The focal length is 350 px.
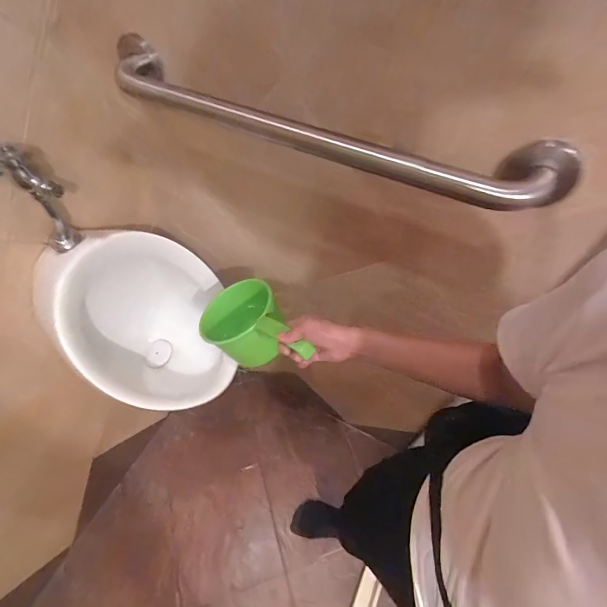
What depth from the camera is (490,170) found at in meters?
0.447

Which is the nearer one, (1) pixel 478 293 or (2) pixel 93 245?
(1) pixel 478 293

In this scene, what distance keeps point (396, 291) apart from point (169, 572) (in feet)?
3.406

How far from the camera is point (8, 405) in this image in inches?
28.85

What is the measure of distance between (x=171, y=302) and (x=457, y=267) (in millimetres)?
612

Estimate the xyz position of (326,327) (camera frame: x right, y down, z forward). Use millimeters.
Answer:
(32, 33, 481)

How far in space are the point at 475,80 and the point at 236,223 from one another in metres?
0.489

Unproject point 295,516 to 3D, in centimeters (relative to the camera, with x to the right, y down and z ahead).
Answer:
(-2.5, 67.3, 109.7)

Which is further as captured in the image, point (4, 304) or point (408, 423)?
point (408, 423)

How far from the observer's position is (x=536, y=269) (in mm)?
474

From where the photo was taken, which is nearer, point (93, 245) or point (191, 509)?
point (93, 245)

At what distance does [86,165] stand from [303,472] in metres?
1.062

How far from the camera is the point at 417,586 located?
36.3 centimetres

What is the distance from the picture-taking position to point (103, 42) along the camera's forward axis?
1.748ft

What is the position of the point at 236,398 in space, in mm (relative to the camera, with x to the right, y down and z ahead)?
(-244, 347, 1272)

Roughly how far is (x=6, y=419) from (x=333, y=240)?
0.788 m

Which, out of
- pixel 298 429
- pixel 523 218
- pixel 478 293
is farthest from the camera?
pixel 298 429

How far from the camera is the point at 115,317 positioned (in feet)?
2.531

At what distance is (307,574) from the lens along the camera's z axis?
1.014m

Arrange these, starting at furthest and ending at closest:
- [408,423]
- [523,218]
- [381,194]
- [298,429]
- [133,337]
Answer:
[298,429]
[408,423]
[133,337]
[381,194]
[523,218]

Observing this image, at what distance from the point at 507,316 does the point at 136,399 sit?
0.621m

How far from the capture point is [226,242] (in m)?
0.782

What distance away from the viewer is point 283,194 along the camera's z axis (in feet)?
1.950
